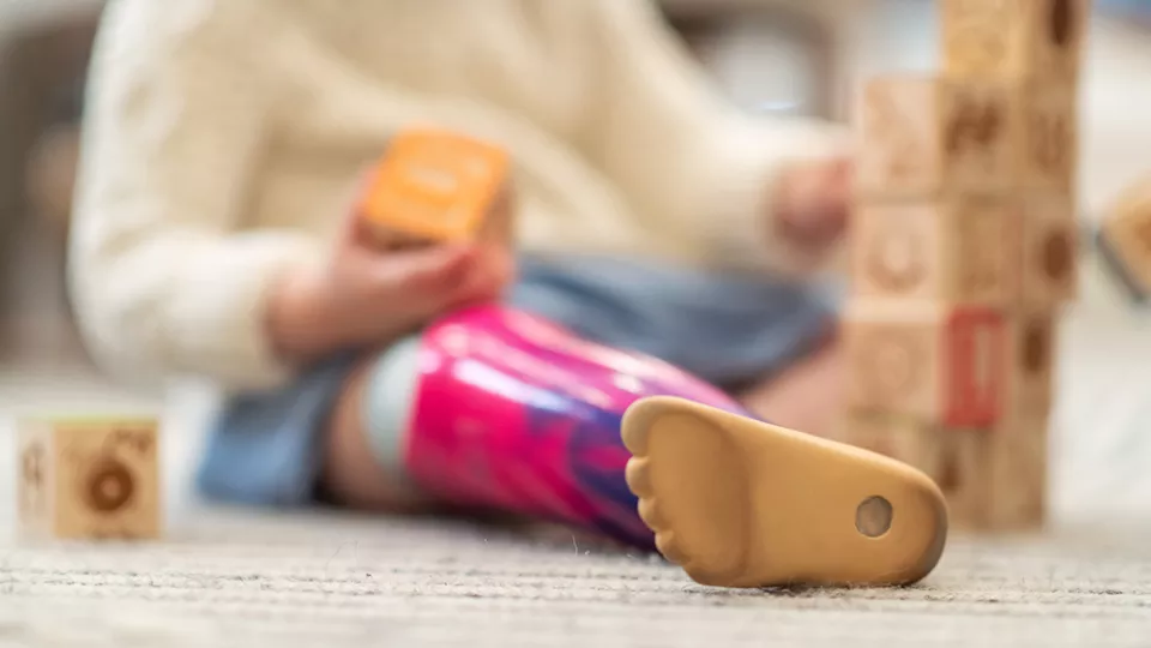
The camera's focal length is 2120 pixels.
- width across the orange building block at (438, 190): 54 mm
- longest side of the denim shorts: 356 mm
- depth reading for the orange building block at (438, 190): 1027 mm
